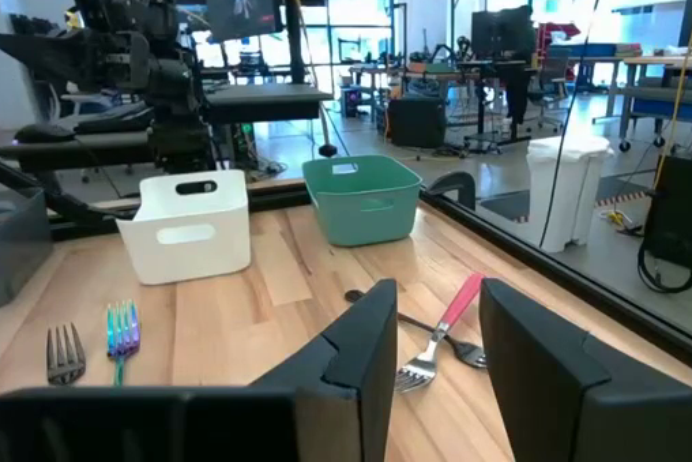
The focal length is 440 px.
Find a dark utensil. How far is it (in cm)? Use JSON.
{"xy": [469, 353], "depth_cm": 37.4}
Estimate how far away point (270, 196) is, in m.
0.757
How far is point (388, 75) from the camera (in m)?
5.063
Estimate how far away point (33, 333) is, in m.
0.411
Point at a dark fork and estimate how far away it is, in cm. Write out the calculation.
Pixel: (67, 364)
Opposite edges: (46, 354), (83, 354)
Size in pixels = 83 - 46 = 37 px
True size ~ 3.3 cm
Distance from the camera = focal length * true size / size in pixels = 440 * 3.3 / 37 = 39.2 cm
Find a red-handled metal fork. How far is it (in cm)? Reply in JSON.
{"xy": [418, 372], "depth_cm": 35.4}
